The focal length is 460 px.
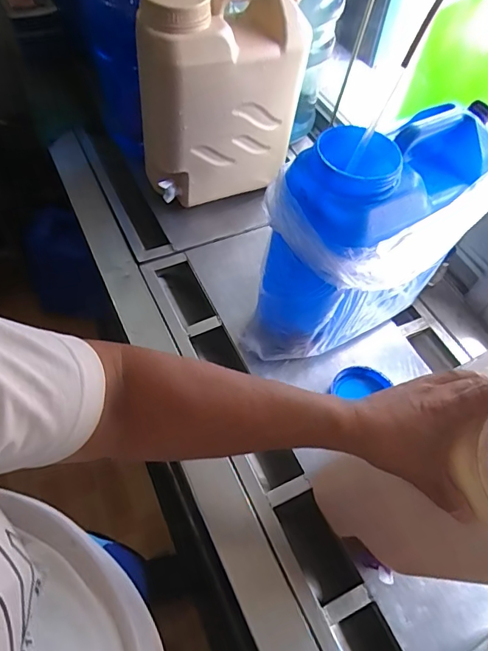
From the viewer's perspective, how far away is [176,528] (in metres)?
1.31

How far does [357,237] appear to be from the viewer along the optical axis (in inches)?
24.25

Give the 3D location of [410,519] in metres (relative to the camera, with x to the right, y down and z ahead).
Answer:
(0.205, 0.240, 0.581)

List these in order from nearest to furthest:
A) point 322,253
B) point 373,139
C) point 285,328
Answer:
point 373,139
point 322,253
point 285,328

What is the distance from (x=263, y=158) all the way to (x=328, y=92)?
466mm

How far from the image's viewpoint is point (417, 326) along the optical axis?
101.0cm

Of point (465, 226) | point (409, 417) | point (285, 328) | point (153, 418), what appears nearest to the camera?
point (153, 418)

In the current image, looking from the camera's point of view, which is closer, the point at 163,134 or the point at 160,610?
the point at 163,134

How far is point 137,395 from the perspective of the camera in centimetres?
35.0

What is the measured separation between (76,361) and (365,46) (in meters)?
1.74

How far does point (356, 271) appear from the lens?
2.147ft

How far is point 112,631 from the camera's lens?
1.059 feet

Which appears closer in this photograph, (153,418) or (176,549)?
(153,418)

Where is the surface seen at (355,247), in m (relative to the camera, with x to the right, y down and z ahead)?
(0.150, -0.106, 0.623)

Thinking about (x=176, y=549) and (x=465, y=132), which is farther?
(x=176, y=549)

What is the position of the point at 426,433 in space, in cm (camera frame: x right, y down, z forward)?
(15.2, 9.0, 39.0)

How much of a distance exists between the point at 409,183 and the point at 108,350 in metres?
0.47

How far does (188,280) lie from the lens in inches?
41.64

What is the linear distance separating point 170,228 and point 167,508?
791mm

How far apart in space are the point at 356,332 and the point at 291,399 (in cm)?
52.9

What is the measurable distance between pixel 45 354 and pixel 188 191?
85.3 centimetres

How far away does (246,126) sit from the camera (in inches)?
38.77

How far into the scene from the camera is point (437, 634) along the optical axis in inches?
27.44
